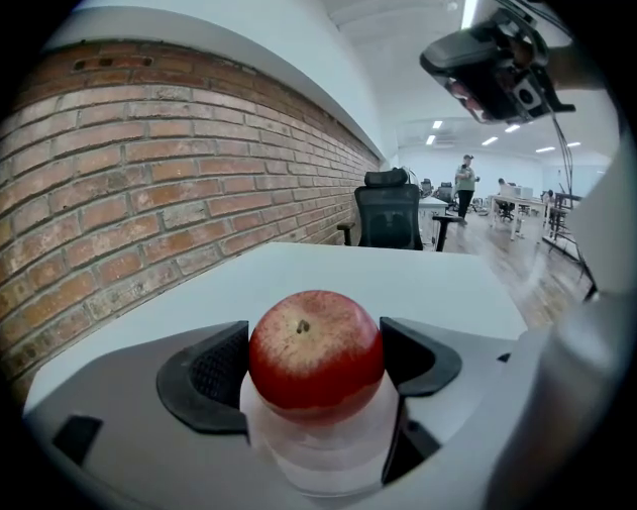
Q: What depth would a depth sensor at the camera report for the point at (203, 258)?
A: 34.0 centimeters
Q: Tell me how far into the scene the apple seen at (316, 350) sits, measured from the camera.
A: 7.9 centimeters
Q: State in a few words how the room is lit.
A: Brightly, with white ceiling lights.
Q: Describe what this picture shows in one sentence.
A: A gripper with black fingers holds a red apple over a white table beside a brick wall, with an office chair and a person in the room behind.
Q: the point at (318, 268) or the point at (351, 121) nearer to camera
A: The point at (318, 268)
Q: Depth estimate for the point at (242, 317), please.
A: 19.3 centimeters
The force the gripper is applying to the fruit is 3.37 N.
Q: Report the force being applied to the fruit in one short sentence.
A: The gripper is applying 3.37 N to the fruit.
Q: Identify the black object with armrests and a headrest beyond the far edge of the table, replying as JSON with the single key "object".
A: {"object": "office chair"}
